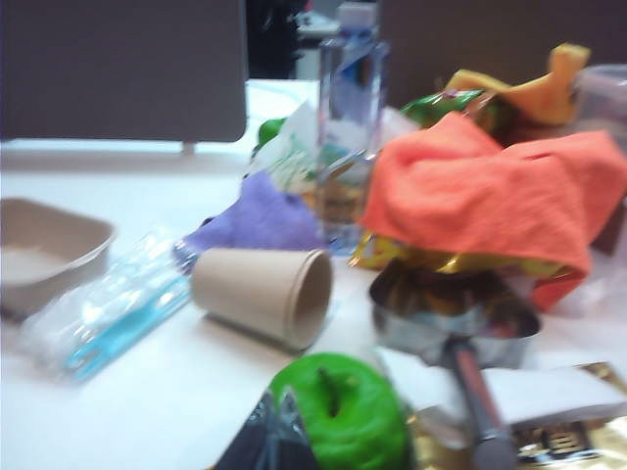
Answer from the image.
How close are the fingertips to the metal ice scoop at [460, 324], distance-wise?
24.7 cm
